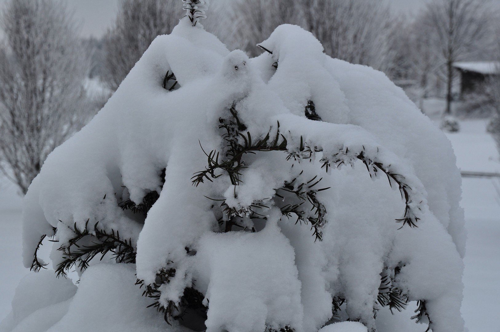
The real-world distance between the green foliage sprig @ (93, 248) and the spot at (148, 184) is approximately 0.155 m.
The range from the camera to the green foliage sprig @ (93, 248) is 0.854 m.
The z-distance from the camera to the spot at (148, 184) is 0.828 m.
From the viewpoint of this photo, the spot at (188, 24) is 0.925 m away.
